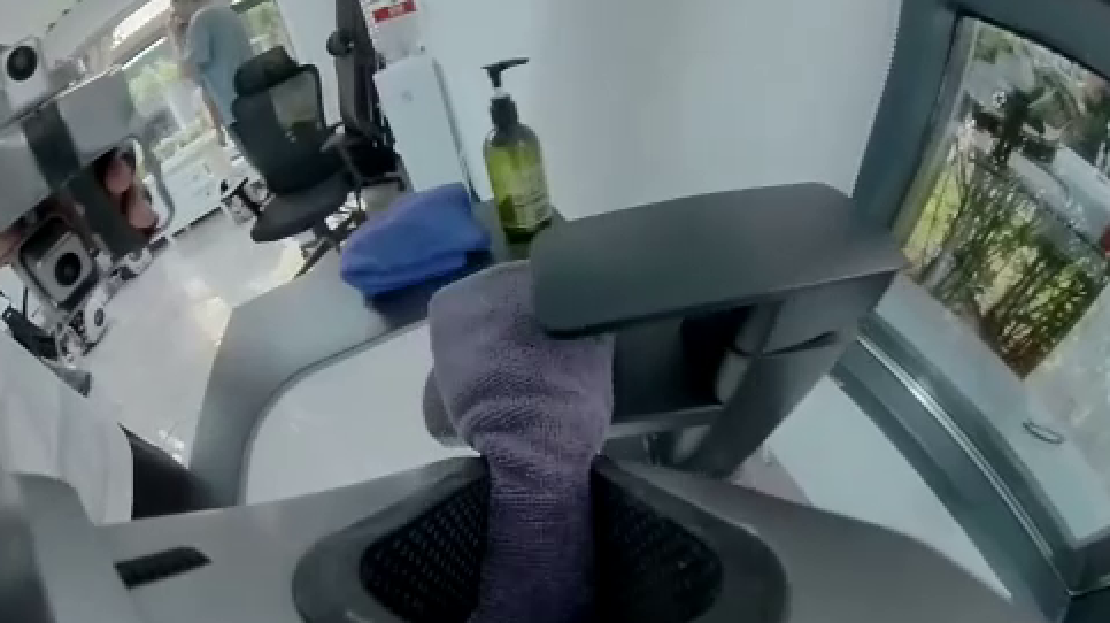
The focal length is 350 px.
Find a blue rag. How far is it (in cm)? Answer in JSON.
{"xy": [426, 237], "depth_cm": 35.6}
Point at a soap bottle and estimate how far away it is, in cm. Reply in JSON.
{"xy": [513, 148], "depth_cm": 32.5}
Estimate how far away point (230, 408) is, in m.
0.288
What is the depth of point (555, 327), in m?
0.090
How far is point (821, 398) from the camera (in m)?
0.503
